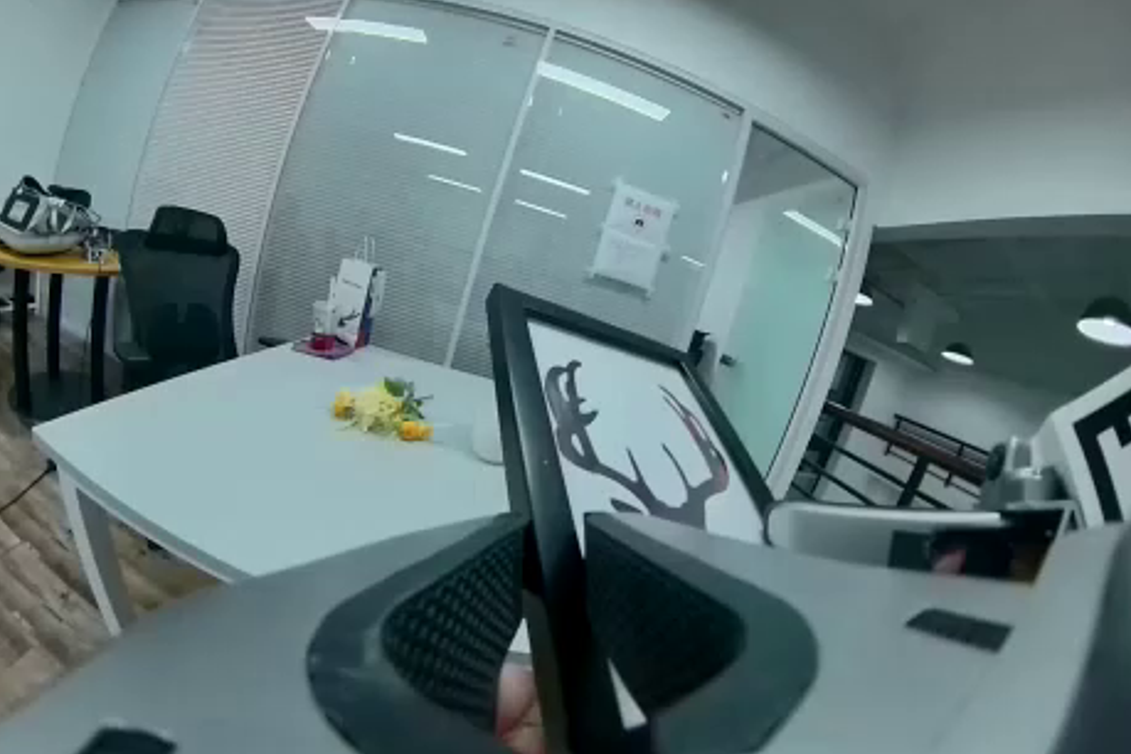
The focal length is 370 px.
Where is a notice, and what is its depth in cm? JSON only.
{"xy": [627, 235], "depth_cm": 174.4}
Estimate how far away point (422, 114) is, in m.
1.61
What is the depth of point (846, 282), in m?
1.85
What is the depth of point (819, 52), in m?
1.69
